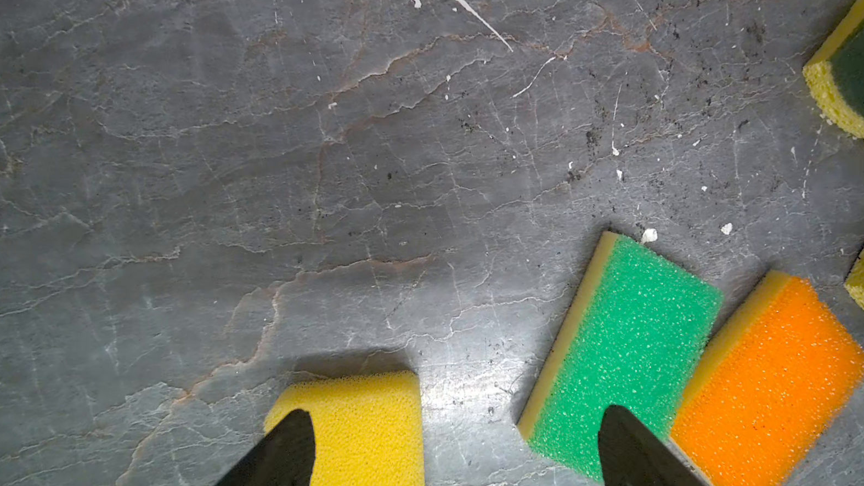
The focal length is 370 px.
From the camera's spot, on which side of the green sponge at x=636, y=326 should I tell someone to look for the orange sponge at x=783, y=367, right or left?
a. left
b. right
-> b
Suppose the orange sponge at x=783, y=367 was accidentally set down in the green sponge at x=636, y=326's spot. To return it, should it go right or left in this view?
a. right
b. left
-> a
